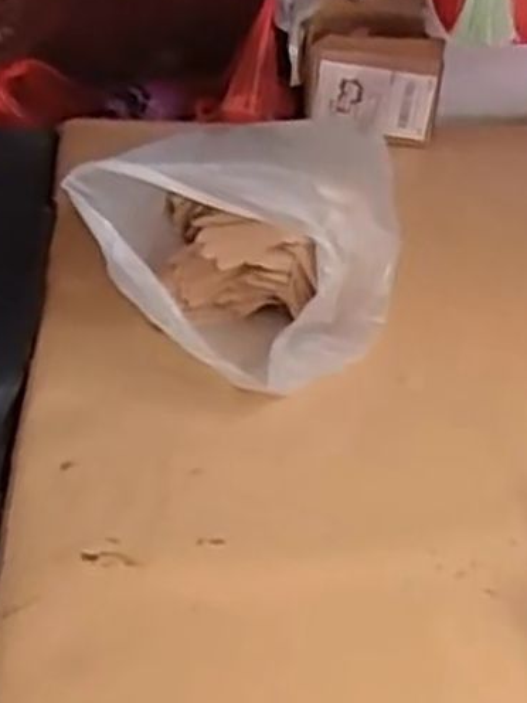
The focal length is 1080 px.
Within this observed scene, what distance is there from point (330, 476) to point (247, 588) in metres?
0.12

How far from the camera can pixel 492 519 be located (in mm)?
713

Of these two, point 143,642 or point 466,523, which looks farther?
point 466,523

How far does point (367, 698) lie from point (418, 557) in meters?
0.11

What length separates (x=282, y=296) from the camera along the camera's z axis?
86.5cm

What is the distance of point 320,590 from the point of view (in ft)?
2.12

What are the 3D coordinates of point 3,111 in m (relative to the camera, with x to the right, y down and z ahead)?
(-0.302, -0.281, 1.275)

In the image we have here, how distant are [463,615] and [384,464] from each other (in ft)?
0.50

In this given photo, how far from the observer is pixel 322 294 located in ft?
2.63

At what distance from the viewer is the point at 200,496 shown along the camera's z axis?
70.5cm

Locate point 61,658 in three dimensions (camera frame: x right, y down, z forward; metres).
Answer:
(-0.105, 0.161, 0.596)

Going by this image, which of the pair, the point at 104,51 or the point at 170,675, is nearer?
the point at 170,675

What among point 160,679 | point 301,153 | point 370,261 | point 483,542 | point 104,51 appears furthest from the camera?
point 104,51

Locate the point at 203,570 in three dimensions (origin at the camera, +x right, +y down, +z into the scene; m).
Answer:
(-0.034, 0.128, 0.649)

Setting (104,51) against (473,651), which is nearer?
(473,651)

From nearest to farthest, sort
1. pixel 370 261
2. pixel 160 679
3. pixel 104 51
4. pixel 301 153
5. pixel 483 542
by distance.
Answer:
pixel 160 679
pixel 483 542
pixel 370 261
pixel 301 153
pixel 104 51

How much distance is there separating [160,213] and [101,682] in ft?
1.49

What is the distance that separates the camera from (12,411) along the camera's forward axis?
789 millimetres

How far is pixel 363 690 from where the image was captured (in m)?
0.59

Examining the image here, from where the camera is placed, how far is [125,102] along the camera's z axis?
1280 millimetres

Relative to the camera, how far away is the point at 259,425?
0.78m

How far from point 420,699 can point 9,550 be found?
0.820 feet

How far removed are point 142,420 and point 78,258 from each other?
0.23 metres
